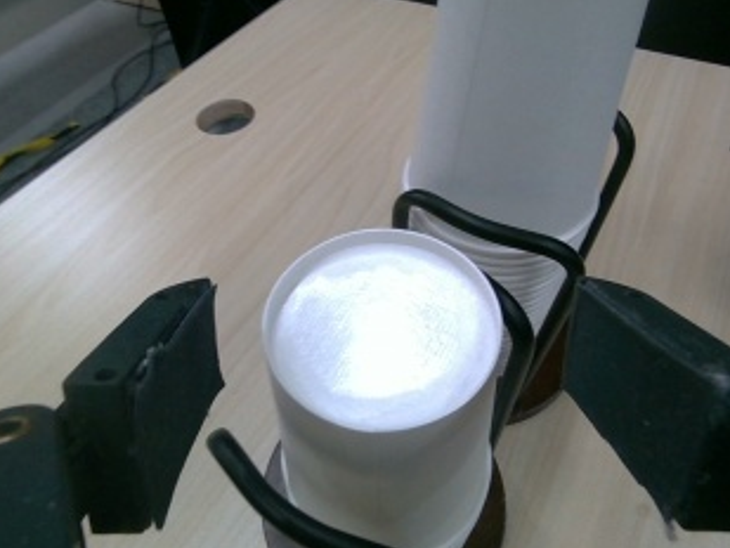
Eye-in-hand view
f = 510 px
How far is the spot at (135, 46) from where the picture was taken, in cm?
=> Approximately 184.8 centimetres.
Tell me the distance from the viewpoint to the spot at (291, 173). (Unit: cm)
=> Roughly 37.7 centimetres.
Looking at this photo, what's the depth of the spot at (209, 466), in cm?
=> The camera is 24.6 centimetres from the spot at (209, 466).
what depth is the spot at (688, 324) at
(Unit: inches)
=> It's roughly 3.1 inches from the lens.
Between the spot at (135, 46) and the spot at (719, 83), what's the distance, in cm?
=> That's roughly 194.1 centimetres.
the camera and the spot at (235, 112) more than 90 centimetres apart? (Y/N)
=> N
